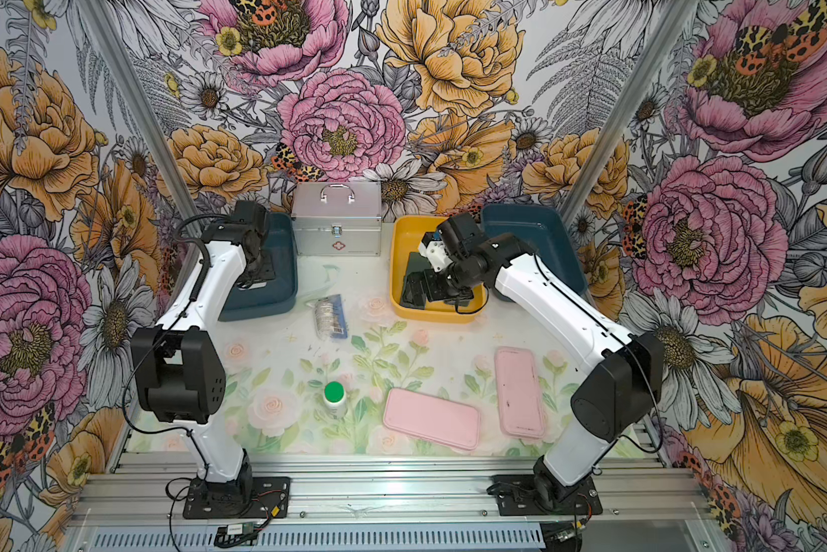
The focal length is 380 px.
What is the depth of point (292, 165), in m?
1.104
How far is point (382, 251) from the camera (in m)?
1.170
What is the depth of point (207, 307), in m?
0.522
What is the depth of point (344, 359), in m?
0.946
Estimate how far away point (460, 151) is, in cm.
107.0
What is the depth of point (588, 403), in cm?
48.6
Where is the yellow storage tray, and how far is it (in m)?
(403, 238), 1.181 m
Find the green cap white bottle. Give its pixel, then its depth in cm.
(335, 395), 79.1 cm
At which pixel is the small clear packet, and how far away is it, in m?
(330, 321), 0.984 m
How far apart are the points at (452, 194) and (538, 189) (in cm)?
26.1
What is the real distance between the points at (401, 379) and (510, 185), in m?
0.673
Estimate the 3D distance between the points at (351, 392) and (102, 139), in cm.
78.7
